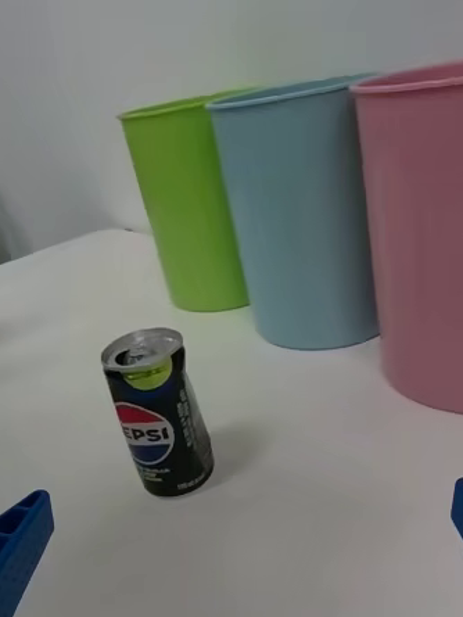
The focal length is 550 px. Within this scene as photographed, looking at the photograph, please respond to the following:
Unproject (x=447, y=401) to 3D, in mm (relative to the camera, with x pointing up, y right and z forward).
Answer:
(-67, 155, 384)

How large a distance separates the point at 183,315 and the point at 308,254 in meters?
0.222

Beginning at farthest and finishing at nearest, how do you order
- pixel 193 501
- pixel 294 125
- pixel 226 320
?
1. pixel 226 320
2. pixel 294 125
3. pixel 193 501

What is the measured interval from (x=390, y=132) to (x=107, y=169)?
2.542ft

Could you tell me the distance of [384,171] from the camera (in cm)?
35.3

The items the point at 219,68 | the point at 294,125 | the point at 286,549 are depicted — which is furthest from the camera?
the point at 219,68

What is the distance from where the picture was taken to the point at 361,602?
26.2 cm

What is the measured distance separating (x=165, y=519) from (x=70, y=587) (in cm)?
6.8

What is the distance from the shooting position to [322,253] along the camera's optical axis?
464 mm

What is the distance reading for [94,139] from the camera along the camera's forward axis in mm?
1013

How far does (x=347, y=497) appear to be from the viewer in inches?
13.00

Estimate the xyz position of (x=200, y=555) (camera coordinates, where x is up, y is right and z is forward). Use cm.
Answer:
(-14.4, -1.8, 30.9)

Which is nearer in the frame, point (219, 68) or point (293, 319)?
point (293, 319)

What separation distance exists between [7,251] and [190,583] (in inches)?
63.17

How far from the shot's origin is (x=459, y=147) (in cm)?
30.7

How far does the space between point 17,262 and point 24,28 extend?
0.431m

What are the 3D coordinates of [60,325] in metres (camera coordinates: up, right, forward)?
(-0.022, -0.214, 0.689)

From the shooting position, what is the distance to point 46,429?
468 mm

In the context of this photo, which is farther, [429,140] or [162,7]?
[162,7]

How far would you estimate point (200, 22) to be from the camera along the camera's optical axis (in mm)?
689

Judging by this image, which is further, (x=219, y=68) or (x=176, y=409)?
(x=219, y=68)

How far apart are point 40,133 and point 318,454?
3.408 ft

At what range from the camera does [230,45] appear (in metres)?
0.664
